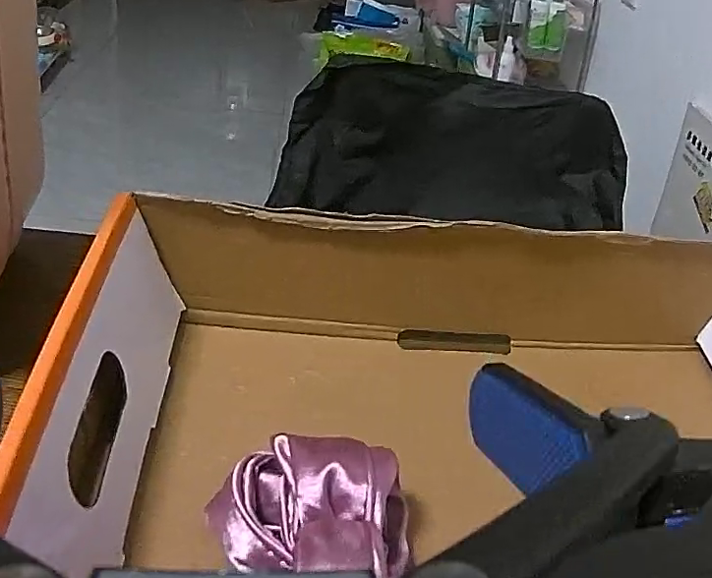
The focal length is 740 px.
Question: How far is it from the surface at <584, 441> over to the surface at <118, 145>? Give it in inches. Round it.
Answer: 90 in

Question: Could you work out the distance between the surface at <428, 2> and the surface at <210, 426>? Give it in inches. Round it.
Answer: 94 in

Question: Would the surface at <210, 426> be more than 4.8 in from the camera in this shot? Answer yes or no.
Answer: yes

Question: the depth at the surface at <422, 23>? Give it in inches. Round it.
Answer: 98 in

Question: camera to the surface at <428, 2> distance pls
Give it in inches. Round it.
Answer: 96 in

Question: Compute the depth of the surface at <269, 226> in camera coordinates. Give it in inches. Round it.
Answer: 13 in

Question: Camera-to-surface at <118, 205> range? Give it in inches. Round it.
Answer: 12 in

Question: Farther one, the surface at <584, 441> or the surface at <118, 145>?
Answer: the surface at <118, 145>

